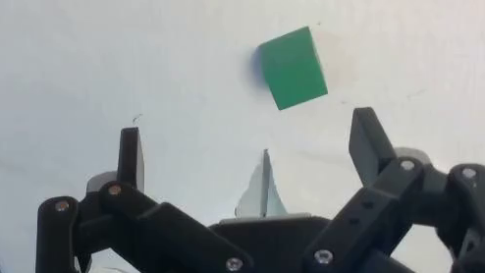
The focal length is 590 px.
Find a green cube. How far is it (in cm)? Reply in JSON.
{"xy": [294, 67], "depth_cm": 56.4}
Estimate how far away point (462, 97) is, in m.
0.637
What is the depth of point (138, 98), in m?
0.644
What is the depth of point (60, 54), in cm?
60.7
